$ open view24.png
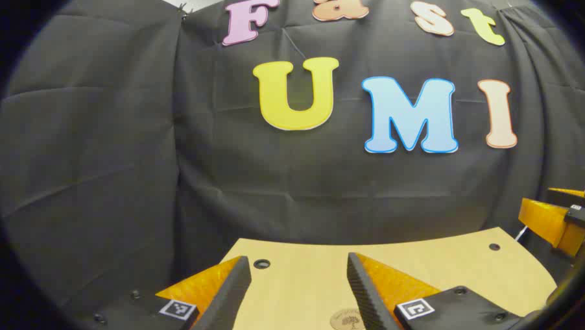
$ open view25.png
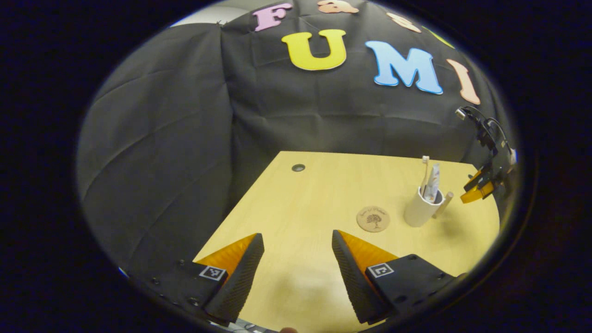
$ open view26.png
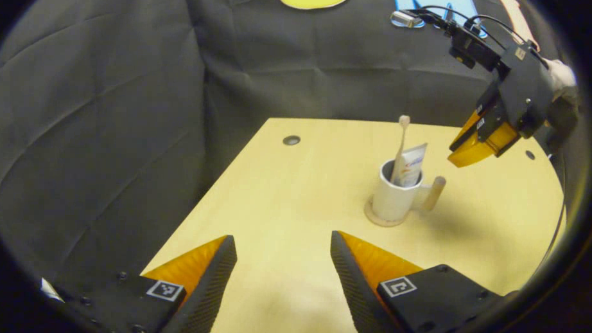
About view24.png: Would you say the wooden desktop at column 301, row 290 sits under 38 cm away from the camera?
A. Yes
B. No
B

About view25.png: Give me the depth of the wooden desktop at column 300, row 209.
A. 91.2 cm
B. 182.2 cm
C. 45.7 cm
C

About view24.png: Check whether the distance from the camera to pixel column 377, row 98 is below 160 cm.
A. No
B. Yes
B

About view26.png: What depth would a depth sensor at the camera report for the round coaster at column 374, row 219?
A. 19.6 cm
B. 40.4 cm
B

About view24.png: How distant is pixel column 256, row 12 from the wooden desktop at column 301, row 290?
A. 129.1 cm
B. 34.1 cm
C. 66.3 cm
A

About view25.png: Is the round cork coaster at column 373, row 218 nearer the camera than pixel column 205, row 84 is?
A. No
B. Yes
B

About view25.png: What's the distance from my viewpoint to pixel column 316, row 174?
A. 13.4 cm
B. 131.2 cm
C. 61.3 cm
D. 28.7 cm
C

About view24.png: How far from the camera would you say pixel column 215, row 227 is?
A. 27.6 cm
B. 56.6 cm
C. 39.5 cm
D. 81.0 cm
D

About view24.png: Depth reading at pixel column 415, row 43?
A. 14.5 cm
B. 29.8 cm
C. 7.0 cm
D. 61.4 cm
D

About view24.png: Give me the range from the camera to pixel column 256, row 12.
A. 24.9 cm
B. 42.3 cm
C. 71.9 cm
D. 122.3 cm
C

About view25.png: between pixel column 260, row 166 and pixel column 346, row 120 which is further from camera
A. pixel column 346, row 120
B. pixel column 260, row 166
B

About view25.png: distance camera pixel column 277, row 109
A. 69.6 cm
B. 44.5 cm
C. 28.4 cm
A

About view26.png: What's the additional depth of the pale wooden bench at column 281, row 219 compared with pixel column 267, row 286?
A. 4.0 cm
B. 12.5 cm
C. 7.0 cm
B

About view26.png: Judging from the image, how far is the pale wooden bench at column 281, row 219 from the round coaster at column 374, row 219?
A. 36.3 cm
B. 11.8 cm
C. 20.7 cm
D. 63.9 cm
C

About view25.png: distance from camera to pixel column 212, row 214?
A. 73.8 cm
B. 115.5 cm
A

